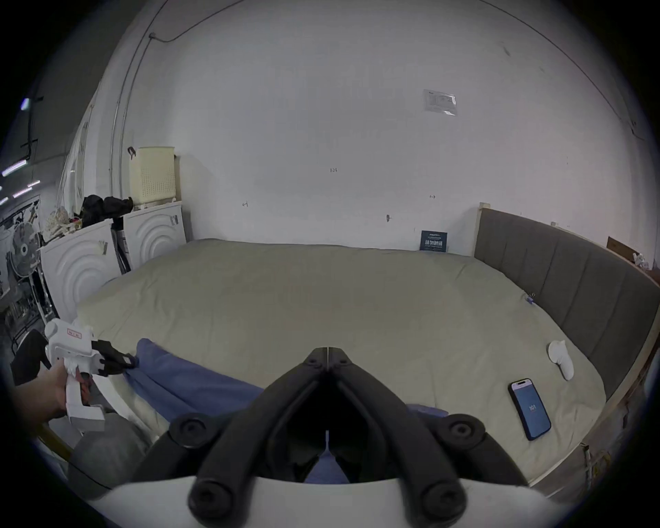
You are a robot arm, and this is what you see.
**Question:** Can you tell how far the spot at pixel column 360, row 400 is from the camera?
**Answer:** I'd say 6.2 cm.

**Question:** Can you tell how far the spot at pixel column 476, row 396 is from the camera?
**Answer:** I'd say 24.9 cm.

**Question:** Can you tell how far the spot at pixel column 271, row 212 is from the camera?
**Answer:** I'd say 126.6 cm.

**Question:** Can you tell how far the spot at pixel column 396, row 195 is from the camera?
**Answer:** I'd say 108.5 cm.

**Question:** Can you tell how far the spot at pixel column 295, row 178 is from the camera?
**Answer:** I'd say 116.0 cm.

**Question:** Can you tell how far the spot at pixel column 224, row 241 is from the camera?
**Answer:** I'd say 130.7 cm.

